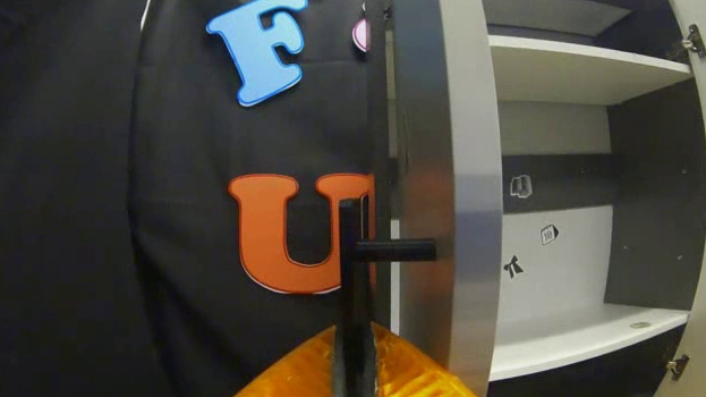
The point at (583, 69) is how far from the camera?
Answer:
about 37.8cm
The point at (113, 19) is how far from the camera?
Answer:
about 55.1cm
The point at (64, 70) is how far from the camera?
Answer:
about 45.4cm
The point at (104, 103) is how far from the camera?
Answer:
about 57.5cm
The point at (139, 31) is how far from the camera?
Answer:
about 64.4cm
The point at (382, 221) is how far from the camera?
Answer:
about 32.0cm
